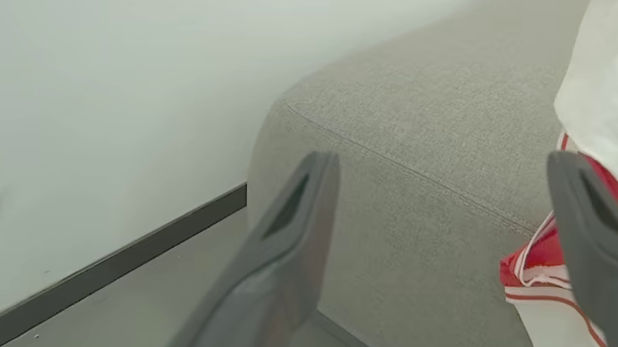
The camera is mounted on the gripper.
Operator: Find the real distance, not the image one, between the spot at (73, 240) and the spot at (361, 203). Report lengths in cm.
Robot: approx. 44.3 cm
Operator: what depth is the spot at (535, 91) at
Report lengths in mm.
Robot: approx. 531 mm
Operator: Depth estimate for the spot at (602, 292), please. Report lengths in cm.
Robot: approx. 7.5 cm
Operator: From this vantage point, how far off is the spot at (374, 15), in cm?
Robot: approx. 97.7 cm
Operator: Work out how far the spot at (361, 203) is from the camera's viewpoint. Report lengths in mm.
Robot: approx. 521 mm
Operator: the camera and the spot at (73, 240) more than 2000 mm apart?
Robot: no
